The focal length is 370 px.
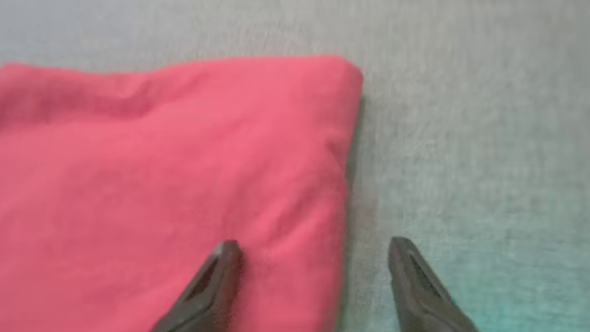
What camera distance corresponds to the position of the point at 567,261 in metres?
0.09

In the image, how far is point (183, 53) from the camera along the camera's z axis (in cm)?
20.2

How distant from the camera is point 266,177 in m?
0.11

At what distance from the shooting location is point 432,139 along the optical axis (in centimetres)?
12.7

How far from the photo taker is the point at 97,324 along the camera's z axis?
3.86 inches

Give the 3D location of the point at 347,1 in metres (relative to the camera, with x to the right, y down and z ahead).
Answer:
(0.025, -0.077, 0.186)

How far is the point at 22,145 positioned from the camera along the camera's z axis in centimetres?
15.1

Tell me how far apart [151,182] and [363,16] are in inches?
4.68

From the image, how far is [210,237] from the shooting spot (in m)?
0.11

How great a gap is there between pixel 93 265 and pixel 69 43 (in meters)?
0.20

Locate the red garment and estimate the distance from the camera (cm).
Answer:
[75, 220], 11.8 cm

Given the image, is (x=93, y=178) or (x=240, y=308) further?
(x=93, y=178)

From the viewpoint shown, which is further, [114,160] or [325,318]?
[114,160]

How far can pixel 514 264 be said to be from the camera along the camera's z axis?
97 mm

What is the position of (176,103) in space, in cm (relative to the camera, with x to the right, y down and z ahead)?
(-4.5, -2.3, 14.5)

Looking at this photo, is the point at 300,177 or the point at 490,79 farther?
the point at 490,79

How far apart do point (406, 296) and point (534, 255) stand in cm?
4.4

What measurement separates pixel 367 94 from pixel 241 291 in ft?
0.29
